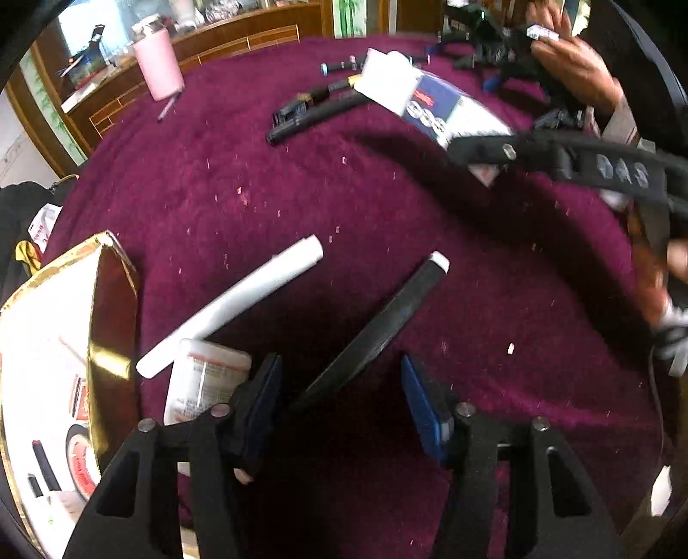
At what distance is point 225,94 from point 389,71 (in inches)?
10.92

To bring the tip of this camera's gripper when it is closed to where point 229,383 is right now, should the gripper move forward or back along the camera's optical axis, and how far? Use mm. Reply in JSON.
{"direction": "back", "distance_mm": 36}

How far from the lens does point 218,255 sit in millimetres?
153

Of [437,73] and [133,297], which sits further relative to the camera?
[437,73]

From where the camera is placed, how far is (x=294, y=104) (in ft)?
0.679

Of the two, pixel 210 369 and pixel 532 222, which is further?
pixel 532 222

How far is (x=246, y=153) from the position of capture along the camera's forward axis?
19.8 cm

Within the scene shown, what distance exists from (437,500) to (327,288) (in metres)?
0.127

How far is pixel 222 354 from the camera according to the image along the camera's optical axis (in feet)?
0.318

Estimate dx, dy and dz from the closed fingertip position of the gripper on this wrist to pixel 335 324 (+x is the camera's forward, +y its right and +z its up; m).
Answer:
(0.003, -0.004, 0.017)

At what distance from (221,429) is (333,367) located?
62 mm

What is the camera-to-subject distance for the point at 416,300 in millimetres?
126

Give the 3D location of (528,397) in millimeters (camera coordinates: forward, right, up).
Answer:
(112, 103, -60)

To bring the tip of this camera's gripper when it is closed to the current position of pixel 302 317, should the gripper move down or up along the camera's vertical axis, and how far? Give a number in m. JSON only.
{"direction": "up", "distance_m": 0.020}

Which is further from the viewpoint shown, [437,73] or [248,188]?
[437,73]

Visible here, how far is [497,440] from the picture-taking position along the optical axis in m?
0.060

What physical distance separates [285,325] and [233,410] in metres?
0.063

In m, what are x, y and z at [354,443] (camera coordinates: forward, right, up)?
(0.108, 0.005, -0.071)

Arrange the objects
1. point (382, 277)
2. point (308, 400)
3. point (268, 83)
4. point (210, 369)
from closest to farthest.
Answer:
point (210, 369)
point (308, 400)
point (382, 277)
point (268, 83)

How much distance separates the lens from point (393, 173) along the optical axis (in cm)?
18.0

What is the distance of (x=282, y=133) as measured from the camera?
0.638 ft

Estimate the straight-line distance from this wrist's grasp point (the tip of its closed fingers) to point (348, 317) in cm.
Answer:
2.1

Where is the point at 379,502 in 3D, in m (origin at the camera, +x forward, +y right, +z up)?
(0.094, 0.017, -0.100)

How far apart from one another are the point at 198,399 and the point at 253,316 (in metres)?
0.057

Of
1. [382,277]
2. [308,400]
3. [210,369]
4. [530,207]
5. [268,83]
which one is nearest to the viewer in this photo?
[210,369]

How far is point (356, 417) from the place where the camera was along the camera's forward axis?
0.372 ft

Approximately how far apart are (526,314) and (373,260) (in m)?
0.101
